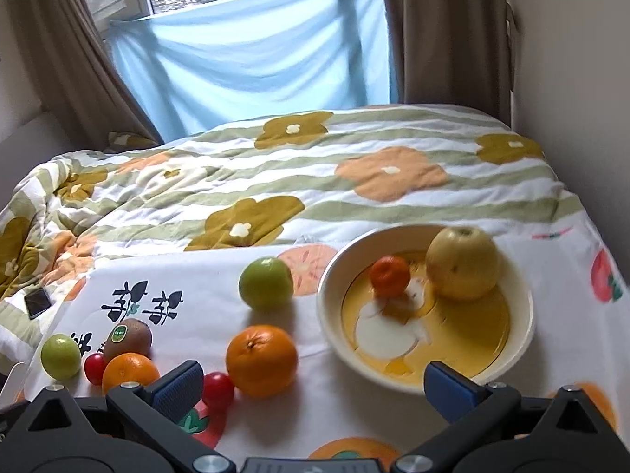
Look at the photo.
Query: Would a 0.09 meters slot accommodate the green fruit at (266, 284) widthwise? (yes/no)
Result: yes
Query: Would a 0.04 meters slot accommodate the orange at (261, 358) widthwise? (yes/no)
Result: no
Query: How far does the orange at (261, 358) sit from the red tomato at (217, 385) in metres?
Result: 0.051 meters
